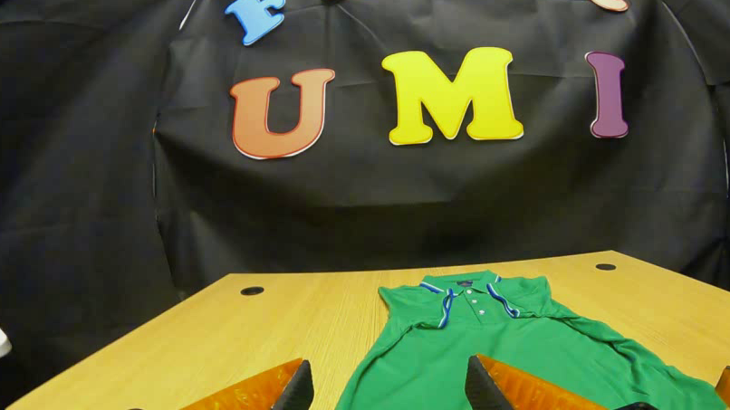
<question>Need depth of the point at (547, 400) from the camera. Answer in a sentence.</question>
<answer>I'd say 7.0cm.</answer>
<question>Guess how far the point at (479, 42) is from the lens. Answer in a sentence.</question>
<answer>I'd estimate 63.0cm.</answer>
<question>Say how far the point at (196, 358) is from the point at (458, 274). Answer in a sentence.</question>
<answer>My estimate is 53.8cm.</answer>
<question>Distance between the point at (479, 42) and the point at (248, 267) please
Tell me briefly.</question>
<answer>roughly 98.4cm</answer>
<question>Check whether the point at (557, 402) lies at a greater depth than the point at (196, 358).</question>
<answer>no</answer>
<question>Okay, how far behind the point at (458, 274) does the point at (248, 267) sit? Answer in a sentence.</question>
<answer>I'd say 22.6cm.</answer>
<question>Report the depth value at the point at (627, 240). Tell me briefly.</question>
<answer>Around 57.0cm.</answer>
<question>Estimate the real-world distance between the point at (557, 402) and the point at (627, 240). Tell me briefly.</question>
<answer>About 83.7cm, straight-line.</answer>
